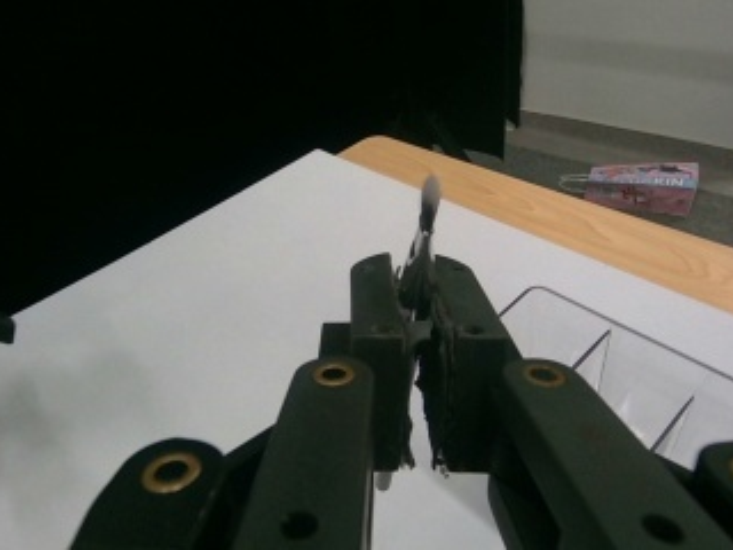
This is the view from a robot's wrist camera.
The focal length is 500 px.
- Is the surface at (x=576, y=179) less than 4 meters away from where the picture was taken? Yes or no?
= yes
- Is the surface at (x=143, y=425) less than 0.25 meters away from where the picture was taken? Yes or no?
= no
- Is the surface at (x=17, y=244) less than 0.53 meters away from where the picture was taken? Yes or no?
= no
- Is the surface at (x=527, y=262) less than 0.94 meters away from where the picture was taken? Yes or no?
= yes
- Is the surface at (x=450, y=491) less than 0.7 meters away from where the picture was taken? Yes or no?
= yes
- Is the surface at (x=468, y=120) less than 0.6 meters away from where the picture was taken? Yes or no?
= no
